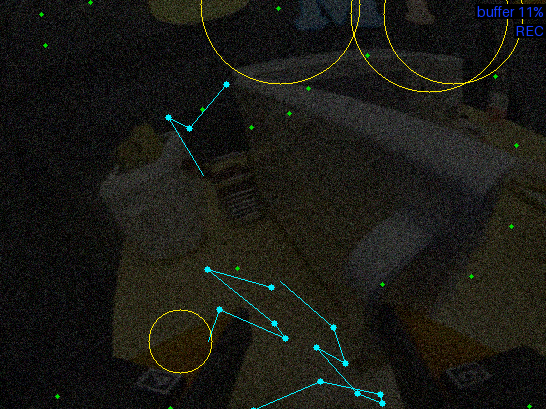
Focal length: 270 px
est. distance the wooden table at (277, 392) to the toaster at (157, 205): 33.7 cm
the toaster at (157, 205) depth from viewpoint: 38.9 cm
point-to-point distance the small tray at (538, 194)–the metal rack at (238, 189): 61.9 cm
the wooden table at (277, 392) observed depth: 23.0 cm
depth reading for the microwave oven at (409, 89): 42.3 cm
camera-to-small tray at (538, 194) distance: 34.0 cm
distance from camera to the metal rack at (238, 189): 46.0 cm
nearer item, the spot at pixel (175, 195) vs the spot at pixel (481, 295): the spot at pixel (481, 295)
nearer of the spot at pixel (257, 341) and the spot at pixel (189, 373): the spot at pixel (189, 373)
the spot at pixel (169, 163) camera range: 38.1 cm
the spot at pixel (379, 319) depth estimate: 12.5 cm
